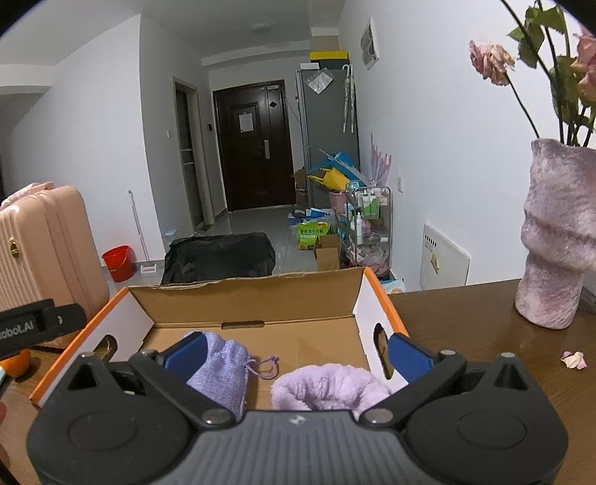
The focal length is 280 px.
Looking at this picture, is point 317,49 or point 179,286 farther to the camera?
point 317,49

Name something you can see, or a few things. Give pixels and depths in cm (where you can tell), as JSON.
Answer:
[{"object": "open cardboard box", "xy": [242, 302], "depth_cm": 34.5}, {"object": "fuzzy pink vase", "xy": [555, 231]}, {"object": "lilac drawstring pouch", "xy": [224, 373], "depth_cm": 23.8}]

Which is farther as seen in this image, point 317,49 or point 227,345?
point 317,49

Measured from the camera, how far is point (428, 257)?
3.898 ft

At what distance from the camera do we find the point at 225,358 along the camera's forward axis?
0.26 meters

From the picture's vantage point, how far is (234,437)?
4.8 cm

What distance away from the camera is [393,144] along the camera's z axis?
1.53 metres

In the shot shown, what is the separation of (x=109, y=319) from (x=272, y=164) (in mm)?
4418

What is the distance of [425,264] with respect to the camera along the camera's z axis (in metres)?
1.22

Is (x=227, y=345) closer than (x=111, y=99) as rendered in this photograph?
Yes

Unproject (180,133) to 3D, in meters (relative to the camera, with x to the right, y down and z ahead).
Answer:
(-1.488, -1.698, 2.960)

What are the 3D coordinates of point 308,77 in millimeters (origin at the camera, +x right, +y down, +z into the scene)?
(94, -1878, 2245)

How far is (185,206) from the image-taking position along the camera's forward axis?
3.11 meters

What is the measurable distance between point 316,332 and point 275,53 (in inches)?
180.28

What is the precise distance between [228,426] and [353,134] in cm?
286.8

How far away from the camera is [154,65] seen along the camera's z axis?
2.00 m

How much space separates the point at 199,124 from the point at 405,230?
10.771ft

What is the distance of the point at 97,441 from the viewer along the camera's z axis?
0.04 meters
